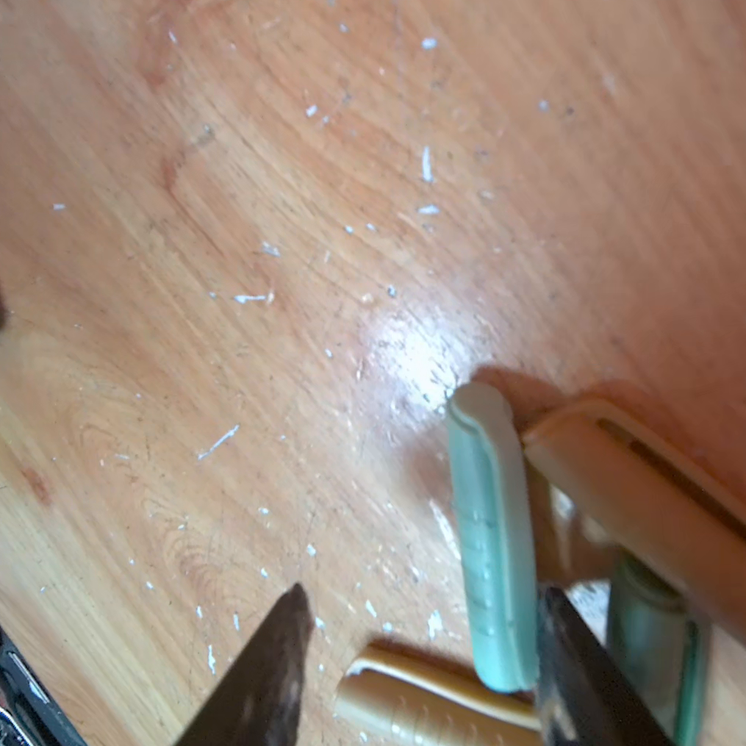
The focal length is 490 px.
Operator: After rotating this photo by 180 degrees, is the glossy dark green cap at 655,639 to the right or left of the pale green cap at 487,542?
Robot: Left
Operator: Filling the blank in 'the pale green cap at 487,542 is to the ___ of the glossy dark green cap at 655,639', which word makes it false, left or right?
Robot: Right
